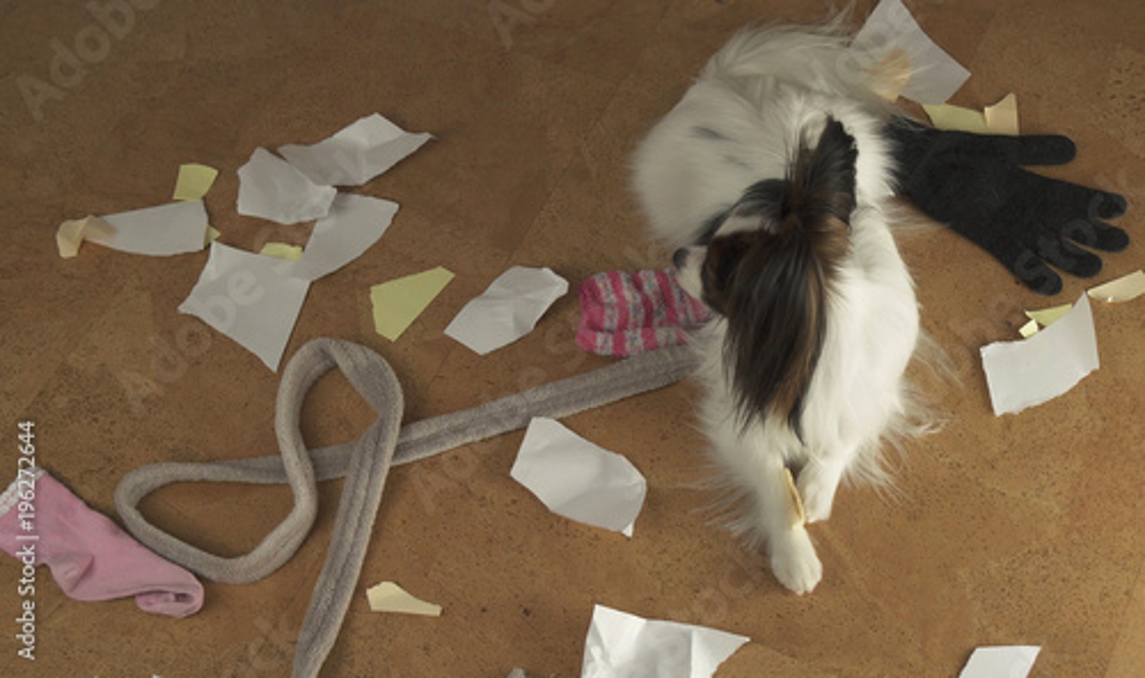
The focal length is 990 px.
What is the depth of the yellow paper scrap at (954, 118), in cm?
221.5
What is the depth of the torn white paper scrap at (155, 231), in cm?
221.1
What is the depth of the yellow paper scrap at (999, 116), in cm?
221.9
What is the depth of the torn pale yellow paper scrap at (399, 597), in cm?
180.2
